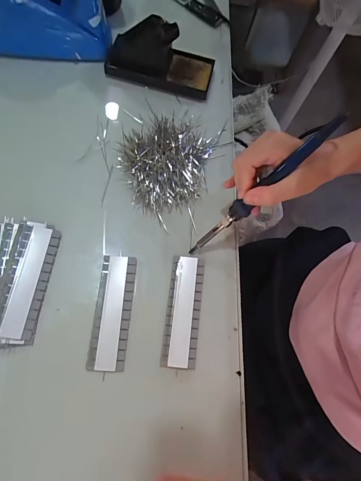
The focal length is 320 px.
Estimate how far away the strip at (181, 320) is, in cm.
36.8
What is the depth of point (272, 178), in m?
0.34
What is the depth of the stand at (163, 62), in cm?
47.0
